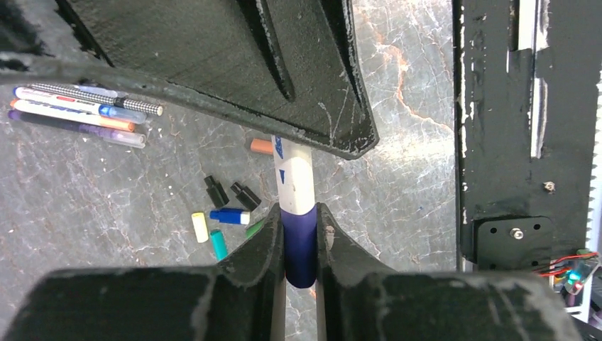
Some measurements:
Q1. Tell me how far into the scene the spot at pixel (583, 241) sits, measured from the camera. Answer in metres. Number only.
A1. 0.300

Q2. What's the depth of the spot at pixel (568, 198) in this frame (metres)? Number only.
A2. 0.290

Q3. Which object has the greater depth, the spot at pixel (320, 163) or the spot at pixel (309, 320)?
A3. spot at pixel (309, 320)

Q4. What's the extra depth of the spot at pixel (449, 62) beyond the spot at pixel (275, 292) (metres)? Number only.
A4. 0.196

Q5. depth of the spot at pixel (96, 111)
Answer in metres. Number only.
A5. 0.296

